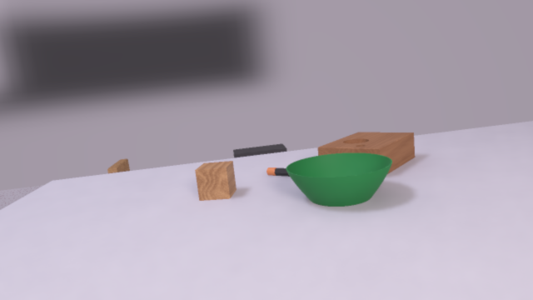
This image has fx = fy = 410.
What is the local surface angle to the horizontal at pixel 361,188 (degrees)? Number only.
58
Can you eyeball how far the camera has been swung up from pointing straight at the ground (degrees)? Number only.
80
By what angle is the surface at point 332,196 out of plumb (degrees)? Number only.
34
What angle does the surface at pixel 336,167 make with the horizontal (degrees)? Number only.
59
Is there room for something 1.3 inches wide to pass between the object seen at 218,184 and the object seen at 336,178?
Yes.
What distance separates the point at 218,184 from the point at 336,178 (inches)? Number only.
5.8
